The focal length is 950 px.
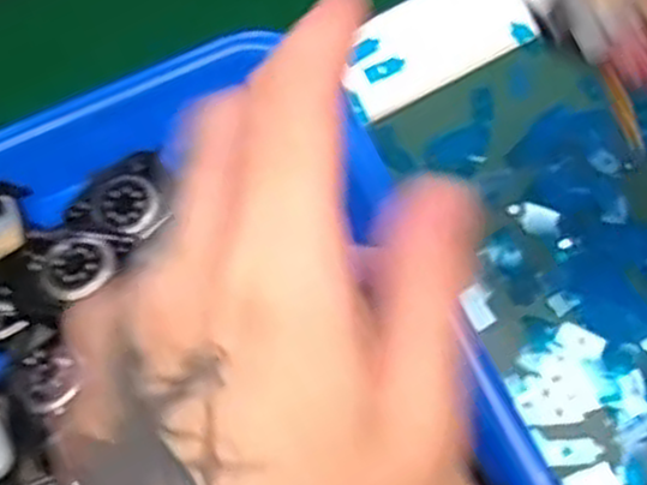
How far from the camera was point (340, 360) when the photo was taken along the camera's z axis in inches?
6.95

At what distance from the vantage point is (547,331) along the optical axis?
0.33 m

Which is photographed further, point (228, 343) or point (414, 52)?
point (414, 52)

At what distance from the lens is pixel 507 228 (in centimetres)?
34.6

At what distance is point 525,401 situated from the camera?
1.055 ft

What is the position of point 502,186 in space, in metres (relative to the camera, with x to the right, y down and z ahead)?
(0.066, -0.021, 0.350)

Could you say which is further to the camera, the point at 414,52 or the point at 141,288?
the point at 414,52

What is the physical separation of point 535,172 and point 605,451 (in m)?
0.10

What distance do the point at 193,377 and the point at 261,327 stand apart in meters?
0.01

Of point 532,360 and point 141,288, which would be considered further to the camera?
point 532,360

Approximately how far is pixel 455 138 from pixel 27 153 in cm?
16.0

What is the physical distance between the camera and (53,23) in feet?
3.46

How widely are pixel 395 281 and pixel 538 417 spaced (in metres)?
0.14

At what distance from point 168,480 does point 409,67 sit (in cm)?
23.8

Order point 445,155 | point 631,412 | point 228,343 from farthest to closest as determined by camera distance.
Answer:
point 445,155 → point 631,412 → point 228,343

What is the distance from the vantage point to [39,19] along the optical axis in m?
1.05

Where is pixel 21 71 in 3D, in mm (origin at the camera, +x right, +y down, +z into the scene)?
(-341, -193, 1074)

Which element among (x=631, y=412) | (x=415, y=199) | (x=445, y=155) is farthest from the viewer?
(x=445, y=155)

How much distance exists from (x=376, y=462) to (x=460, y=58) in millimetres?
223

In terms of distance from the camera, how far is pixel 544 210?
0.35 metres

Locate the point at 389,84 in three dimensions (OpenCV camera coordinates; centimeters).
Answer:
(2.6, -6.2, 37.2)

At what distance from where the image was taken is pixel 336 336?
177 mm

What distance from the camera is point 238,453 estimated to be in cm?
16.9
